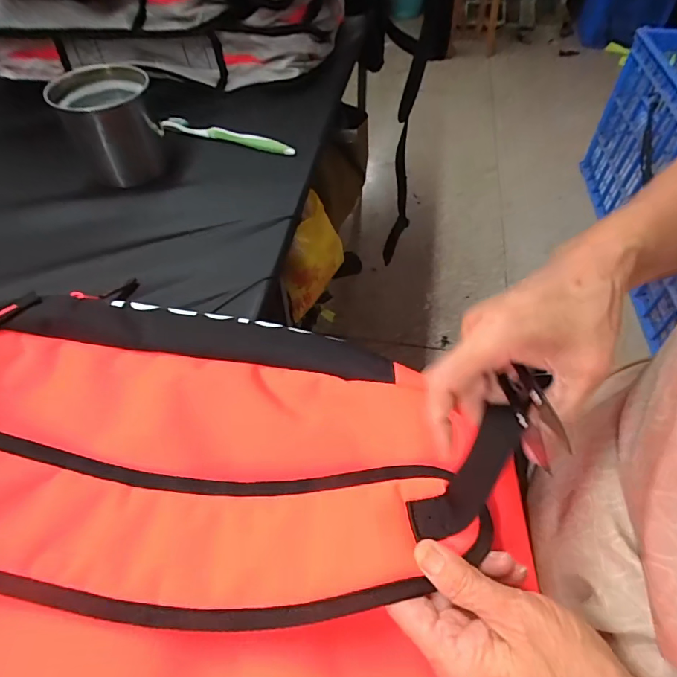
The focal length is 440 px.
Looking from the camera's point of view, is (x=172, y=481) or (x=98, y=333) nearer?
(x=172, y=481)

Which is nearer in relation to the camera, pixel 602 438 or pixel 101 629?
pixel 101 629

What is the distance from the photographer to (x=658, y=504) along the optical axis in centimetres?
17.1

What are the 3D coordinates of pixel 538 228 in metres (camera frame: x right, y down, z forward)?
(0.761, -0.418, 1.672)

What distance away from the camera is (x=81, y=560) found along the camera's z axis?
0.819 ft

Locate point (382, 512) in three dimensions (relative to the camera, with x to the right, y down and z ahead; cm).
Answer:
(2.7, 10.8, 27.3)

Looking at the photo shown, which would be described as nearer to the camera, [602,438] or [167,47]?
[602,438]

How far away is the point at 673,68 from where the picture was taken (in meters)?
1.535

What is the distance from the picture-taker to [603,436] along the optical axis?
29.5cm

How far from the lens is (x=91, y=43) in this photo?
24.50 inches

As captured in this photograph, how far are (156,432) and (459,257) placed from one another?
55.19 inches

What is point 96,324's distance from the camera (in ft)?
1.125

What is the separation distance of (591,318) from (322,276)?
62.2 cm

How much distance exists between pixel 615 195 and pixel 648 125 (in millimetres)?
225

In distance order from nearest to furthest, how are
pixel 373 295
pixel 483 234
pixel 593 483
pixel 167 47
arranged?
pixel 593 483, pixel 167 47, pixel 373 295, pixel 483 234

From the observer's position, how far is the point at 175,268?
423 millimetres

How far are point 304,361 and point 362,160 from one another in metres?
0.844

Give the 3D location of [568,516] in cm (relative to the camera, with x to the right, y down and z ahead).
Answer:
(14.2, 11.0, 27.2)

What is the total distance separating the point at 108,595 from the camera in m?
0.241

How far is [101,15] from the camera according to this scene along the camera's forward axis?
56.7 centimetres

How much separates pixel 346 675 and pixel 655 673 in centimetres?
15.7

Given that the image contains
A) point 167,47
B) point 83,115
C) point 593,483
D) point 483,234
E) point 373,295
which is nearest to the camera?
point 593,483

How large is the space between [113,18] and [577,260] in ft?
2.125
